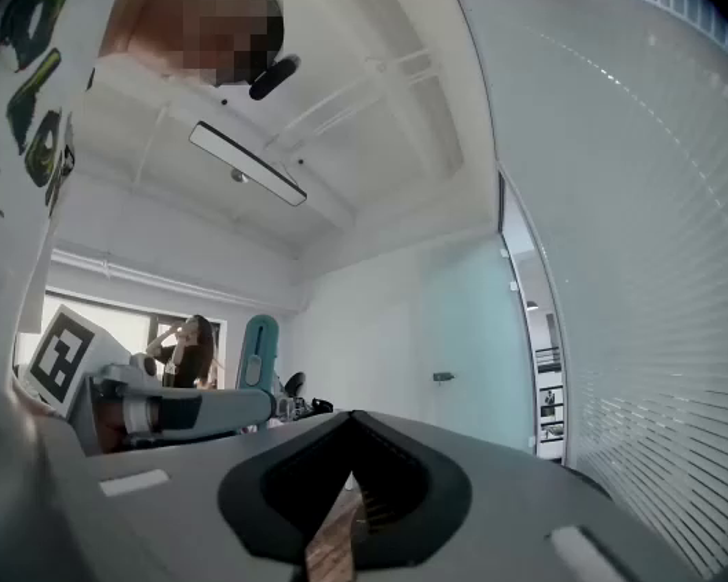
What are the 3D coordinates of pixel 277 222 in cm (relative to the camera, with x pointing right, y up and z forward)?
(-132.5, 108.3, 300.4)

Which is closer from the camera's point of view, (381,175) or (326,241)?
(381,175)

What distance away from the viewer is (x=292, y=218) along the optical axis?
2992 mm

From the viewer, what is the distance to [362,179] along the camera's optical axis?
8.624 ft

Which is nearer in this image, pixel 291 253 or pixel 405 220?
pixel 405 220

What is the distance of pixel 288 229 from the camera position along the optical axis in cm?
318.4

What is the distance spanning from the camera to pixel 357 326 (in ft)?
8.353

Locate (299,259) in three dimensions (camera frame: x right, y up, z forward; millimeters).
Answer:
(-1149, 578, 3595)

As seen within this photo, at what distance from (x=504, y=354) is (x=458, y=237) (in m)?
1.274

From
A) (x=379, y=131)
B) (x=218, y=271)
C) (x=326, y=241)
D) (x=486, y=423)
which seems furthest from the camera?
(x=326, y=241)

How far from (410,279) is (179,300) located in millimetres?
2886

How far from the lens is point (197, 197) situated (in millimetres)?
2232

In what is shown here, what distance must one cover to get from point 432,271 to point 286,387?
1.955 m

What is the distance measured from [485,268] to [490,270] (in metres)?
0.056

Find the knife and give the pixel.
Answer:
(332, 557)

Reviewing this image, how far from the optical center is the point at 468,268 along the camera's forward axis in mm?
1990

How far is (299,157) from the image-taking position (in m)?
2.188

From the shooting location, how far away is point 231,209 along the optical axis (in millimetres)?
2588
